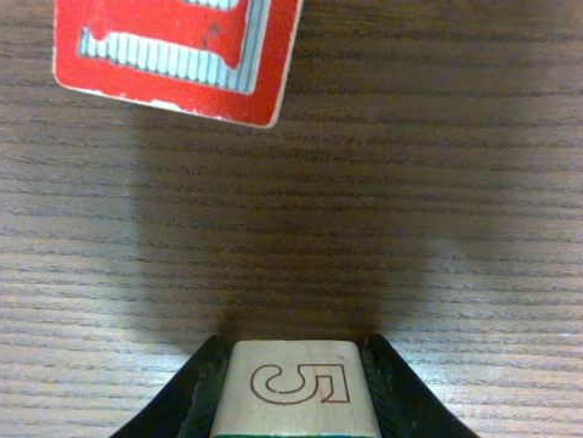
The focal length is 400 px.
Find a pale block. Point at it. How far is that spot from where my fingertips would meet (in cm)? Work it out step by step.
Where the fingertips would meet: at (284, 359), depth ≈ 9.5 cm
Pale block: at (294, 394), depth ≈ 7.4 cm
Forward = object depth - fingertip depth = 7.4 - 9.5 = -2.1 cm
Right of the fingertips ≈ 0.2 cm
Down from the fingertips ≈ -0.1 cm
Distance = sqrt(forward^2 + right^2 + down^2) = sqrt((-2.1)^2 + 0.2^2 + (-0.1)^2) = 2.1 cm
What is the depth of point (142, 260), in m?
0.088
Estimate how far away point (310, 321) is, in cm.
9.3
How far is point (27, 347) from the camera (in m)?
0.095
